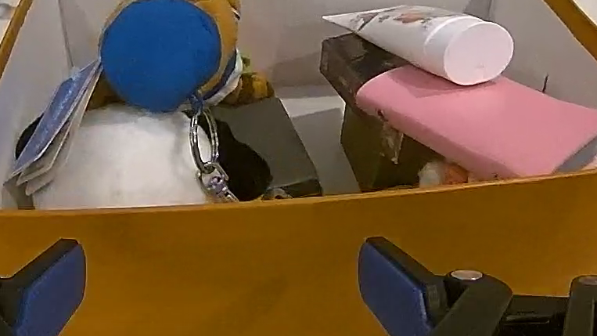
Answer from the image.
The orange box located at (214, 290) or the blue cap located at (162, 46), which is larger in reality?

The orange box.

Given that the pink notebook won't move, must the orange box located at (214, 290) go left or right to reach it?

Right.

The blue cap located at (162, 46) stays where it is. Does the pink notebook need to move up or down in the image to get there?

Up.

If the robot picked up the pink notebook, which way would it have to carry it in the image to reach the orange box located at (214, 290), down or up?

Down.

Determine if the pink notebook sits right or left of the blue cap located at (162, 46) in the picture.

Right.

